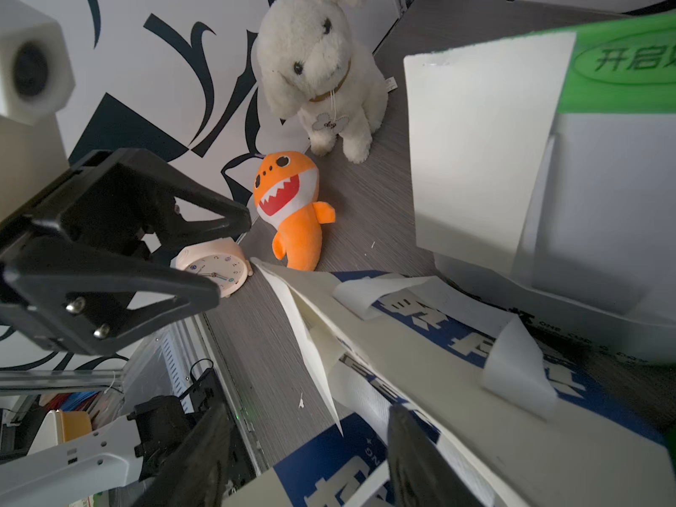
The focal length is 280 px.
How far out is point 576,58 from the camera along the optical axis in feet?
0.407

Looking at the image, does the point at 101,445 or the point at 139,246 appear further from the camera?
the point at 101,445

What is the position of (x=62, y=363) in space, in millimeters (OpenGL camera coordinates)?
(-604, -226, -570)

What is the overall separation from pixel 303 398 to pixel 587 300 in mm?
354

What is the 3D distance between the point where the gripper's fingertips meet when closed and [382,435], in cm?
14.0

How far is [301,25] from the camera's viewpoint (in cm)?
33.2

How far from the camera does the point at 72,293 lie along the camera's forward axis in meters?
0.119

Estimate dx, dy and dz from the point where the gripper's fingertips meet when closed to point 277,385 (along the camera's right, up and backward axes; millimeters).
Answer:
(-92, -147, -355)

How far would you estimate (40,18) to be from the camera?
9.7 cm

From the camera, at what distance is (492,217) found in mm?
185

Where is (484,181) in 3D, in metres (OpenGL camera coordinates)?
(0.084, 0.039, -0.174)

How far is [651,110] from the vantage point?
12.1 centimetres

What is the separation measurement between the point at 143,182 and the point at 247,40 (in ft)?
1.363

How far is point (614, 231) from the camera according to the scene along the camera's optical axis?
0.156 meters

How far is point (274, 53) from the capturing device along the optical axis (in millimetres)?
345

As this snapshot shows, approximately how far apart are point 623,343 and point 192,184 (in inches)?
12.16

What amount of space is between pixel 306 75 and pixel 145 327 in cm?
33.1

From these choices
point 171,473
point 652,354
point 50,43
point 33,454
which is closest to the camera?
point 171,473

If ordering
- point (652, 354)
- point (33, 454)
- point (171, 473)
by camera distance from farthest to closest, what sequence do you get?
point (33, 454)
point (652, 354)
point (171, 473)

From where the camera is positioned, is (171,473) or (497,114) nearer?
(171,473)

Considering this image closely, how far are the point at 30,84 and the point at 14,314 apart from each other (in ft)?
0.312

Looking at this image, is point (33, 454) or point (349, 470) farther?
point (33, 454)

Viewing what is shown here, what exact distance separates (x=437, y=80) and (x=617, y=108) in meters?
0.074

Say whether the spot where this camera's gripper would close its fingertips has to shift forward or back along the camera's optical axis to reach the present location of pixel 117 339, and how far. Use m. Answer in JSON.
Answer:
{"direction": "forward", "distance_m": 0.047}

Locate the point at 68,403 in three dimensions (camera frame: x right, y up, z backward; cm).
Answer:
(-72.6, -37.7, -70.0)

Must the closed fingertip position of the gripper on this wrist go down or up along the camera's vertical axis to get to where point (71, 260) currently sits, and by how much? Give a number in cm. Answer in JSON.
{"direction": "up", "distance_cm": 4.9}

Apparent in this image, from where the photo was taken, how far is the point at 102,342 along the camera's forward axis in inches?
5.45
